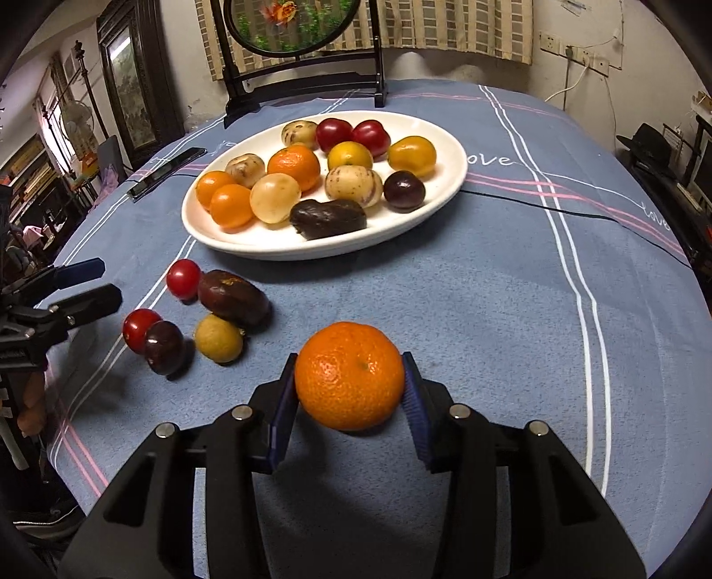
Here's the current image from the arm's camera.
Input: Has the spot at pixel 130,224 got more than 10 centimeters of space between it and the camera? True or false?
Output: true
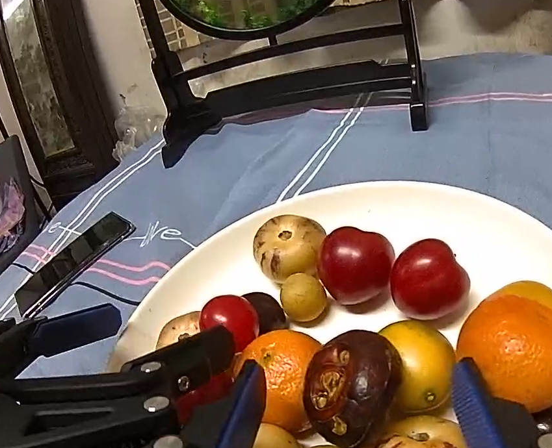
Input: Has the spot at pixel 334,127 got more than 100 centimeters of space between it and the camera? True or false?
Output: false
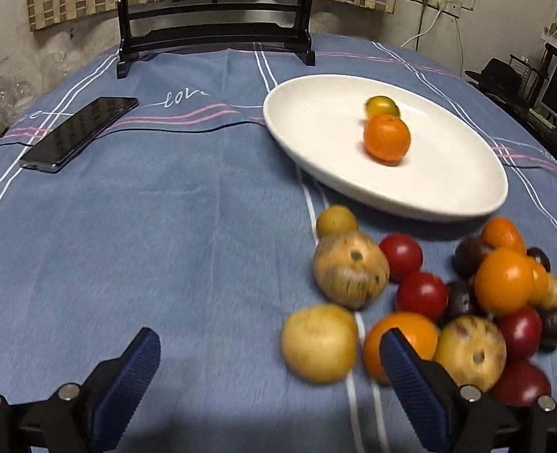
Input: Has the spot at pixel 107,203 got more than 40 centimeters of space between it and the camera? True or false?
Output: false
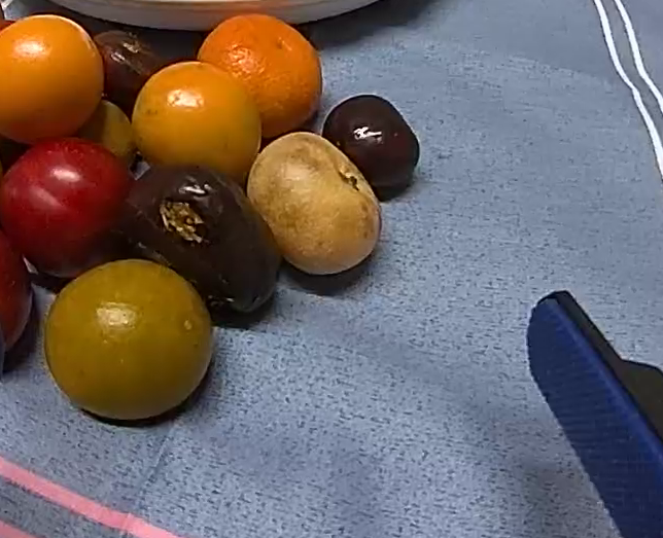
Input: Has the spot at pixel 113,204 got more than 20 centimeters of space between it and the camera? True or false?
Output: false
